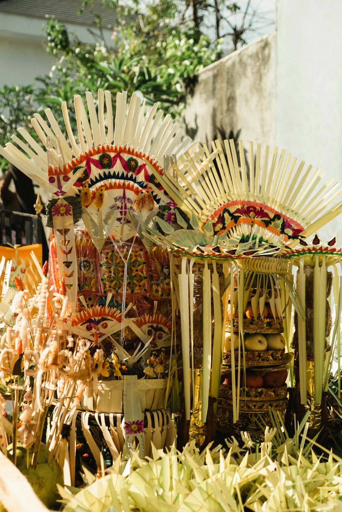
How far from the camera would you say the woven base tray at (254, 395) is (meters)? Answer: About 2.047 meters
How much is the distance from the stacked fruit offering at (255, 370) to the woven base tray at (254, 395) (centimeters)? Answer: About 6.3 centimeters
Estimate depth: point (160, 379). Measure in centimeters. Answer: About 198.9 centimeters
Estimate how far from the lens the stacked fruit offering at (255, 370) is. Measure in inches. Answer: About 81.3 inches
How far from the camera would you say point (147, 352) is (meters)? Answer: About 2.009 meters
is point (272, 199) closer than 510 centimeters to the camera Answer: Yep
